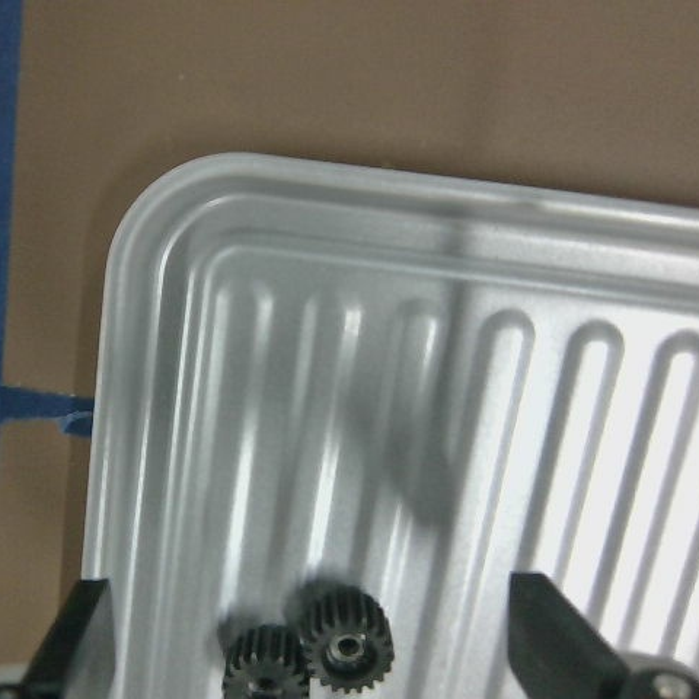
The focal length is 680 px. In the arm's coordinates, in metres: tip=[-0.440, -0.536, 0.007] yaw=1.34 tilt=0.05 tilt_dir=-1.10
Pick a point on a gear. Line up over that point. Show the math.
Gear: pixel (264, 669)
Going straight down, the gripper lands at: (304, 572)
Offset right in the picture ≈ -0.010 m
Offset up in the picture ≈ -0.019 m
Picture right, in the arm's axes = (cos(yaw), sin(yaw)) = (cos(1.34), sin(1.34)) = (0.229, 0.973)
Picture up, in the arm's axes = (-sin(yaw), cos(yaw)) = (-0.973, 0.229)
Move = offset right × picture right + offset up × picture up = -0.010 × (0.229, 0.973) + (-0.019) × (-0.973, 0.229) = (0.016, -0.014) m
New position = tip + move = (-0.440, -0.536) + (0.016, -0.014) = (-0.424, -0.550) m
Length of the move = √(0.016² + (-0.014)²) = 0.021 m
Lined up before the move (within 0.02 m)? 0.021 ≥ 0.02, so no
